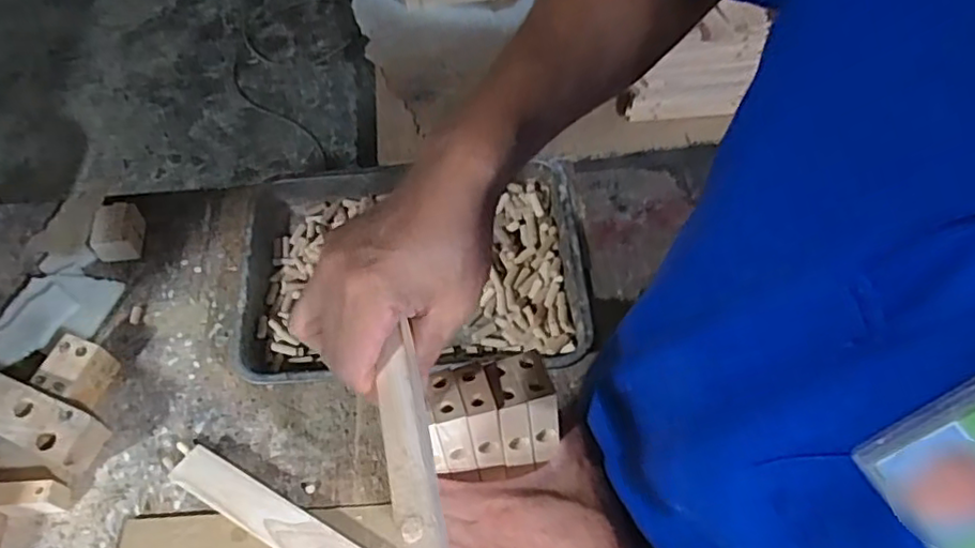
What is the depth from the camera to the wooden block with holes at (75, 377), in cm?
76.1
